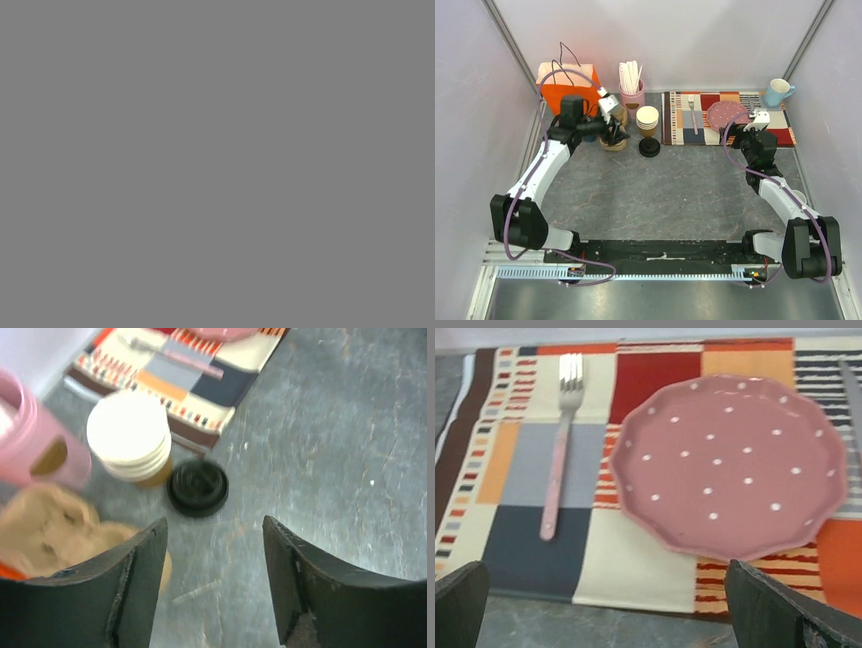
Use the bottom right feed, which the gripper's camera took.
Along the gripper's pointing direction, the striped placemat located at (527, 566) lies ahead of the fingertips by 11.7 centimetres.
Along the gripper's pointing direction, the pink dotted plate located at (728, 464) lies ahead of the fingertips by 19.2 centimetres.
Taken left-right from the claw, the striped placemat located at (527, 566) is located 6.8 centimetres to the left.
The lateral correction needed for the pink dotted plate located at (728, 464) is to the right.
